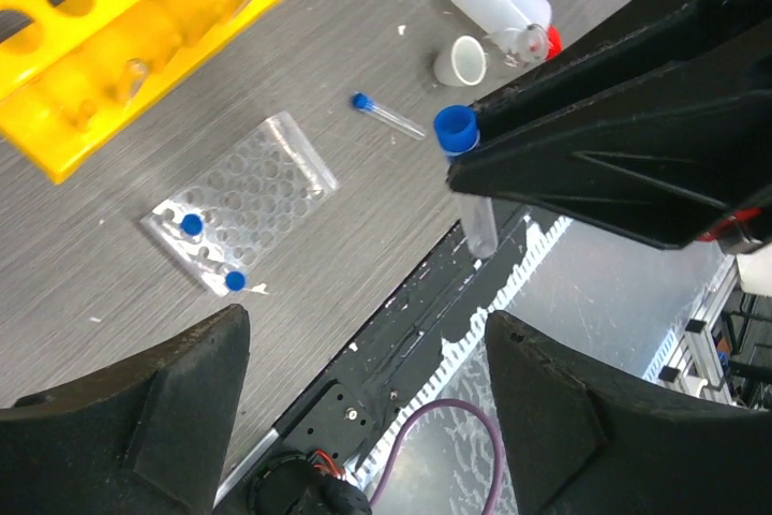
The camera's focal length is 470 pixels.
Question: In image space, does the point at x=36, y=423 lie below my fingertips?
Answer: Yep.

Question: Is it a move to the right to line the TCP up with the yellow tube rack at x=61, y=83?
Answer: nope

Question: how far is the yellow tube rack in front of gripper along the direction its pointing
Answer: I'd say 7.5 inches.

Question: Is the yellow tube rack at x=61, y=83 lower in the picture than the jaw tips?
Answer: Nope.

